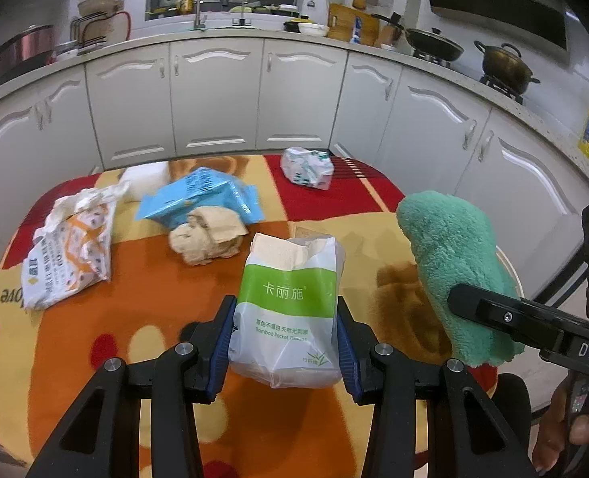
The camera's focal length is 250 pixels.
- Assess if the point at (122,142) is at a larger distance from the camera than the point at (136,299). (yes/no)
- yes
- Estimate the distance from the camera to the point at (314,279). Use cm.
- Around 11 cm.
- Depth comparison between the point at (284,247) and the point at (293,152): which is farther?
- The more distant is the point at (293,152).
